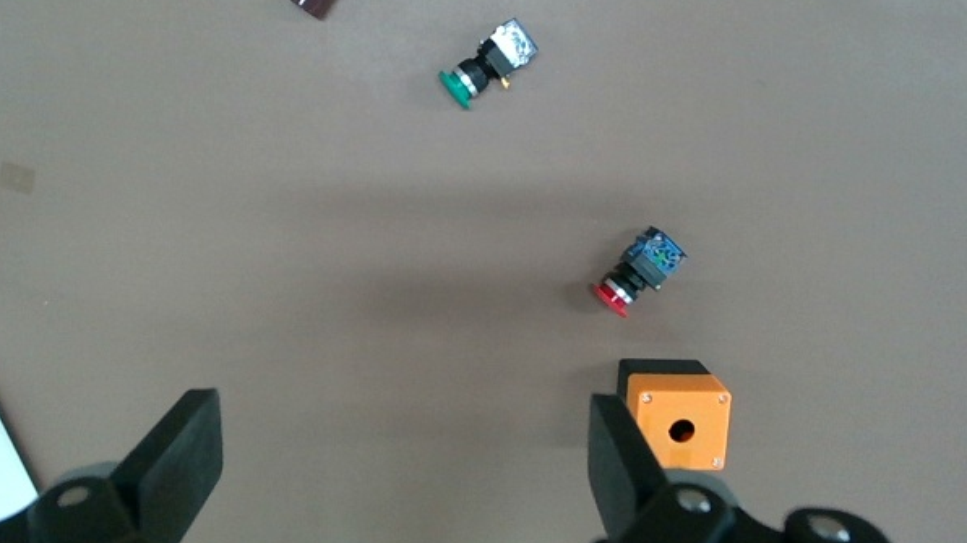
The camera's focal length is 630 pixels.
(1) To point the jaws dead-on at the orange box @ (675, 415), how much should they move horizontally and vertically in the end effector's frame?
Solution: right: 19.9 centimetres, then down: 17.6 centimetres
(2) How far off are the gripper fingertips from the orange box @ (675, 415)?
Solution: 42.6 centimetres
